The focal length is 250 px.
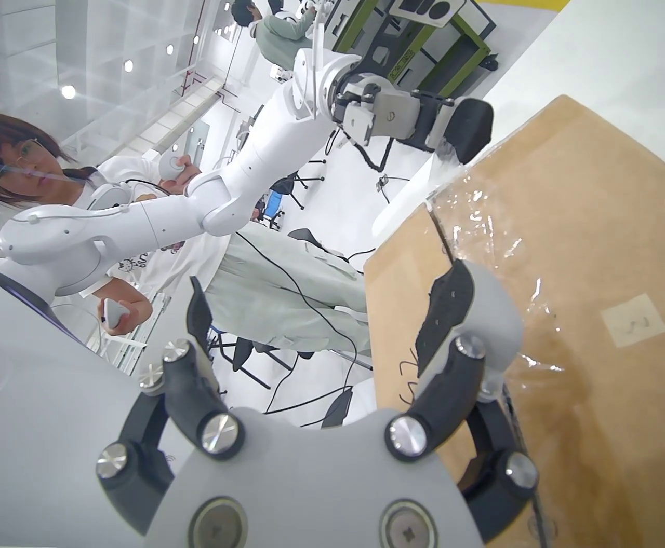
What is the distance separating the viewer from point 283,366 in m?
1.955

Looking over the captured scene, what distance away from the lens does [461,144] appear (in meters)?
0.227

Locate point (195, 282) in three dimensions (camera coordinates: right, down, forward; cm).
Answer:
(-5.5, 0.9, 10.5)

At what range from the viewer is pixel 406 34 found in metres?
1.274

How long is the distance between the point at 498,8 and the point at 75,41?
515.8cm

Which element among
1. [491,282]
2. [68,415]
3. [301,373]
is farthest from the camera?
[301,373]

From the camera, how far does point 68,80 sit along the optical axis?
3.231 metres

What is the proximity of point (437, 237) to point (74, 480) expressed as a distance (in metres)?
0.463

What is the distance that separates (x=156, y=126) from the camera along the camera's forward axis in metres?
5.047

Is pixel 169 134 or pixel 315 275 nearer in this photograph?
pixel 315 275

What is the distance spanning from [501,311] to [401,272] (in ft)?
0.573

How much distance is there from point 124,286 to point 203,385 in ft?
2.602

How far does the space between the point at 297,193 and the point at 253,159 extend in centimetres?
332.9

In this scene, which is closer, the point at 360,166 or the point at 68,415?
the point at 68,415

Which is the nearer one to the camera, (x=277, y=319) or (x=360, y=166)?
(x=277, y=319)

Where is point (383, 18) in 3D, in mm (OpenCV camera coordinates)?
(333, -1342, 1268)

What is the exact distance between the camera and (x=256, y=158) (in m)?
0.394

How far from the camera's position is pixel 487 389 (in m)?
0.070

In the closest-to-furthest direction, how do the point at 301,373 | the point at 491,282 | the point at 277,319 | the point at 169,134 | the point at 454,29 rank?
the point at 491,282, the point at 277,319, the point at 454,29, the point at 301,373, the point at 169,134

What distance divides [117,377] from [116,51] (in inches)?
228.79

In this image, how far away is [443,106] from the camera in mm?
220

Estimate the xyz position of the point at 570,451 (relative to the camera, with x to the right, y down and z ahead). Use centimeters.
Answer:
(11.5, 8.9, 9.8)

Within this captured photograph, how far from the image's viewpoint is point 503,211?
0.171m
